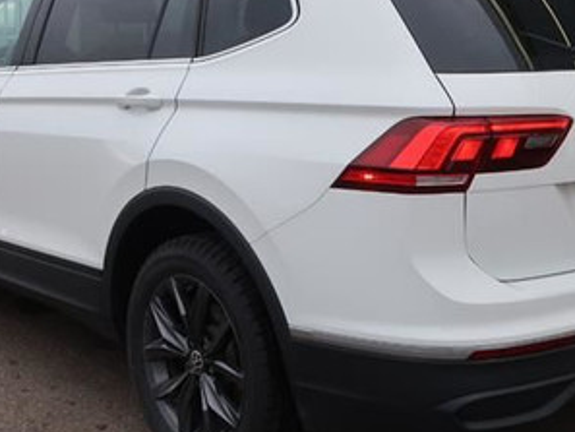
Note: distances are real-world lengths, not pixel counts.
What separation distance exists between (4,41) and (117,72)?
3.57ft

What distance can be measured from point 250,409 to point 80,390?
1383 mm

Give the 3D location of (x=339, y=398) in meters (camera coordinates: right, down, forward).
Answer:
(0.14, 0.50, 2.92)

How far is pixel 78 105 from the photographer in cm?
392

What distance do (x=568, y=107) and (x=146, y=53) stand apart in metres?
1.58

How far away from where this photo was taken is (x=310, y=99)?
2.99m

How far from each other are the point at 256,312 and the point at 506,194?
842mm

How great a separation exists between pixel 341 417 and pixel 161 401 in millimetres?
922

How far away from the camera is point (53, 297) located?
13.5 ft

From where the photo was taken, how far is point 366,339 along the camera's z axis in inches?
112

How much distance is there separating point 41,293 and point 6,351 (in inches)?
30.1

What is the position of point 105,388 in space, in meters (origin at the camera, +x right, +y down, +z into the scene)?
(-0.76, 0.72, 4.37)

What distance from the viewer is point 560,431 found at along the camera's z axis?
3.91 m

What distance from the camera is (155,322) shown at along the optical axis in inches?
142

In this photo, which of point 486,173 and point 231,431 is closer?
point 486,173

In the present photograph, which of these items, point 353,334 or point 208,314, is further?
point 208,314

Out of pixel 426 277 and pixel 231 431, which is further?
pixel 231 431

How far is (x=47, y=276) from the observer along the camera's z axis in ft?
13.5

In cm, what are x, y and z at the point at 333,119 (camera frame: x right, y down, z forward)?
(13, -27, 291)

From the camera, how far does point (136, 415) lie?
4081 millimetres

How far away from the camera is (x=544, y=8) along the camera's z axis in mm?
3180
